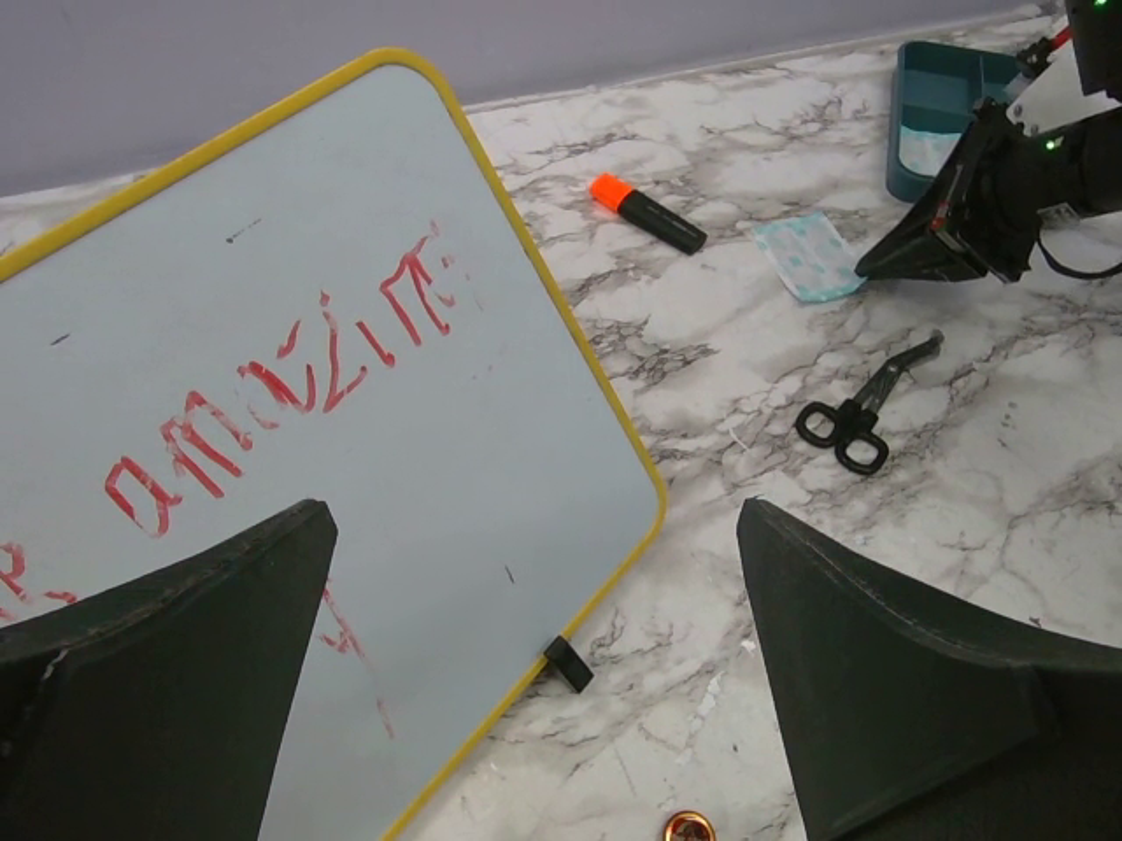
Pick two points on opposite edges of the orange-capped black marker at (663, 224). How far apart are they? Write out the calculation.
Physical span ≈ 10.7 cm
Edges: (595, 182), (701, 248)
Apparent span = √((701 − 595)² + (248 − 182)²) = 125 px
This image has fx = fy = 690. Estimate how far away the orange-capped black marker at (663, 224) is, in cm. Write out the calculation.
Depth = focal length × physical span ÷ apparent span = 690 × 10.7 ÷ 125 = 59.1 cm
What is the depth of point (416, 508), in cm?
30.3
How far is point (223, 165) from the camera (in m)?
0.241
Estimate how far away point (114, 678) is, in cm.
7.8
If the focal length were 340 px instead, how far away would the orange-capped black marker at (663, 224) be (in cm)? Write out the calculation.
Depth = focal length × physical span ÷ apparent span = 340 × 10.7 ÷ 125 = 29.1 cm
